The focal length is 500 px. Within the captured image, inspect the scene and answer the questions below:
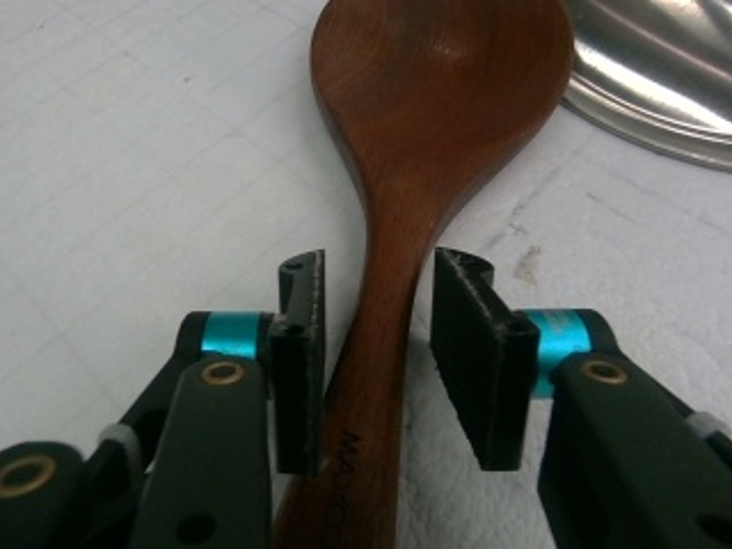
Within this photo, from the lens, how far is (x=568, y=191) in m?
0.135

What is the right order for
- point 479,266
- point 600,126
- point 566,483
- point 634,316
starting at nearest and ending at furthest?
point 566,483 < point 479,266 < point 634,316 < point 600,126

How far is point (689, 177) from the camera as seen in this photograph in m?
0.137

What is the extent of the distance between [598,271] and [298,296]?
80 millimetres

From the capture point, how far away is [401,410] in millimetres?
93

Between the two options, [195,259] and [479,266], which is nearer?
[479,266]

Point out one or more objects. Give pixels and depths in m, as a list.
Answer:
- brown spoon (394,275): 0.104 m

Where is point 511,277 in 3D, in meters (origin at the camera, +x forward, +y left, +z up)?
(0.122, -0.034, -0.001)

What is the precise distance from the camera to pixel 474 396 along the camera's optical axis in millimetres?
76

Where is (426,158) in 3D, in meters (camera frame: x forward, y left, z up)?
(0.121, -0.014, 0.028)

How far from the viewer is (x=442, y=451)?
0.333ft

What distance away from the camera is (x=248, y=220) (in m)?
0.130

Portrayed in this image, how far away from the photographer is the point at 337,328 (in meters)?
0.112

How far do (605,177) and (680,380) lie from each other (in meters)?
0.056

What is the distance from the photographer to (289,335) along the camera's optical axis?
0.067 metres

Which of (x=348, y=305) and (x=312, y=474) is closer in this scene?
(x=312, y=474)

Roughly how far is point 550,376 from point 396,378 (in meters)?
0.030

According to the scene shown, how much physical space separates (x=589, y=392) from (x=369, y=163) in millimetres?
76
